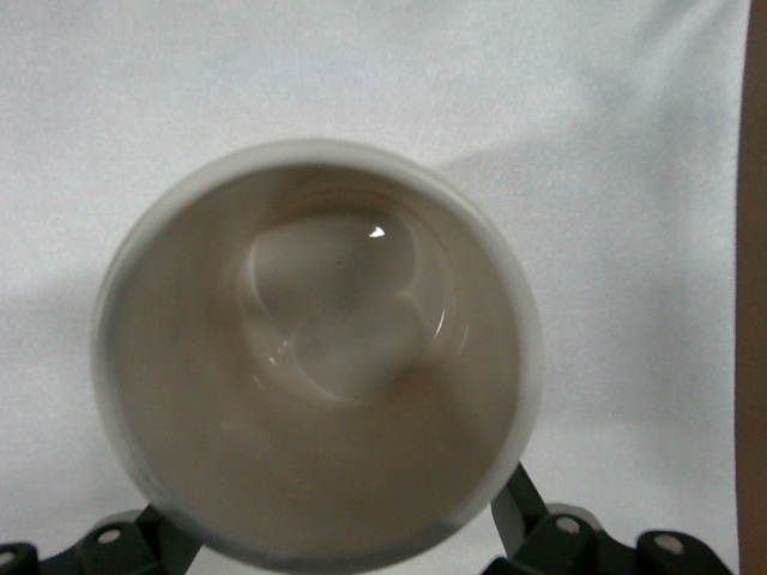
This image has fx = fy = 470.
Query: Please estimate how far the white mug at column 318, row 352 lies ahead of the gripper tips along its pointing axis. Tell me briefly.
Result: The white mug at column 318, row 352: 19 mm.
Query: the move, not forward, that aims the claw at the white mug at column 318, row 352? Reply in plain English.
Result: 15 mm left and 33 mm up to line up with the white mug at column 318, row 352.
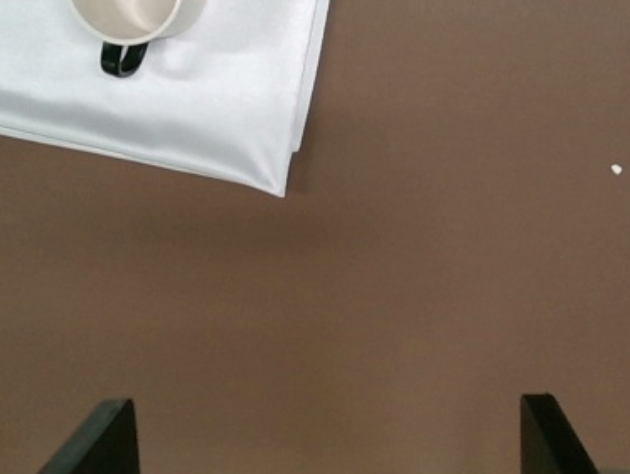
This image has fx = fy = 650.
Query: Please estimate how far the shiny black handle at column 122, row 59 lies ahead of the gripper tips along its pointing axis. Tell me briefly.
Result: The shiny black handle at column 122, row 59: 390 mm.
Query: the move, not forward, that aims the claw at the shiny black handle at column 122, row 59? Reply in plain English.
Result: 194 mm left and 105 mm up to line up with the shiny black handle at column 122, row 59.
